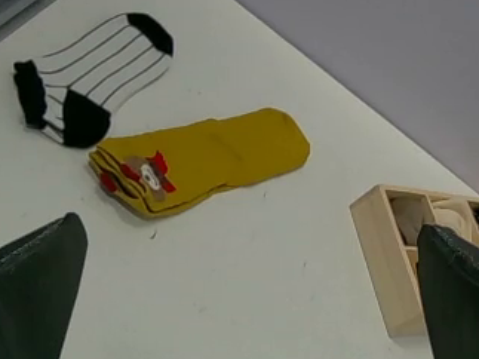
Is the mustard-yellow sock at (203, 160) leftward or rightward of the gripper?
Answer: It's left for the mustard-yellow sock at (203, 160).
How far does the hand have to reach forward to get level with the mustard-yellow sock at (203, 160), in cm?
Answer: 30 cm.
